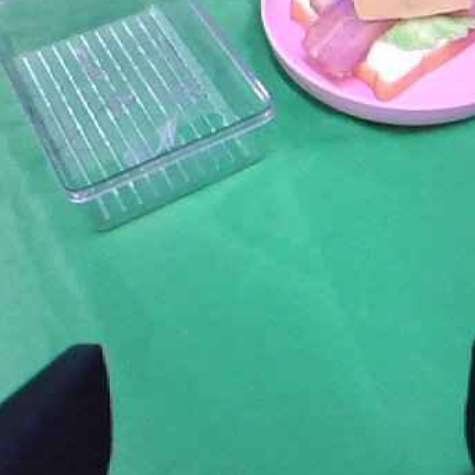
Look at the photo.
The orange crust at (385, 90) lies ahead of the gripper tips, along the gripper axis, by 36.3cm.
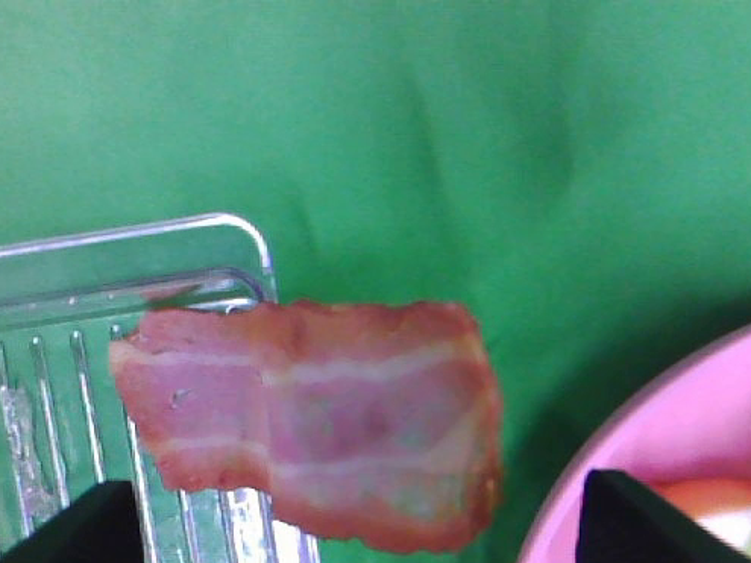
The plate at (750, 405) lies ahead of the gripper tips, along the gripper axis, by 7.2cm.
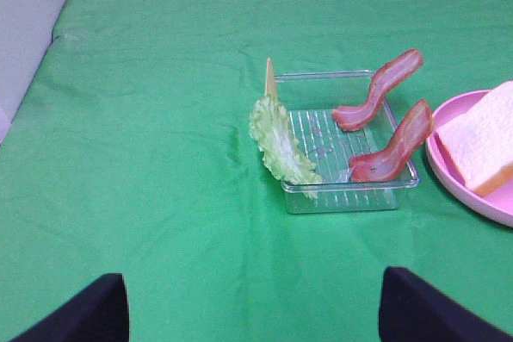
The lettuce at (284, 159) lies ahead of the gripper tips, along the gripper axis, by 30.4cm.
